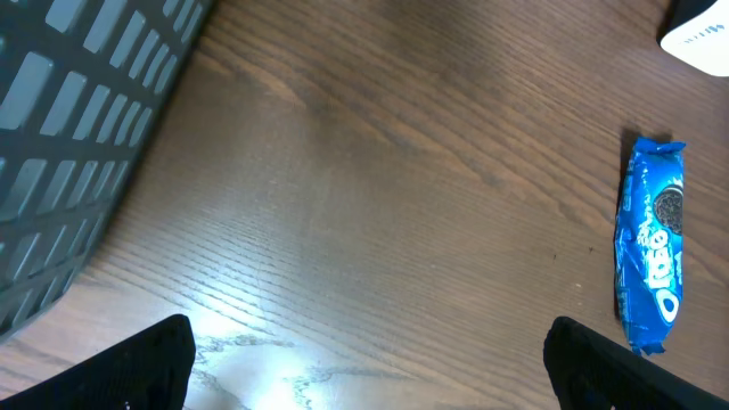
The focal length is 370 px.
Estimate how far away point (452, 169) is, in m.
0.317
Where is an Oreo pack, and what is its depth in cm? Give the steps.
Position in the image: (649, 223)
Edges: (648, 353), (650, 139)
Span in the image = sqrt((650 - 648)^2 + (353 - 139)^2) = 214 px
Physical span: about 20.3 cm
Depth = focal length * physical span / span in the image = 370 * 20.3 / 214 = 35.1 cm
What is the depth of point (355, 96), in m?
0.297
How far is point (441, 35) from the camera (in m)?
0.307
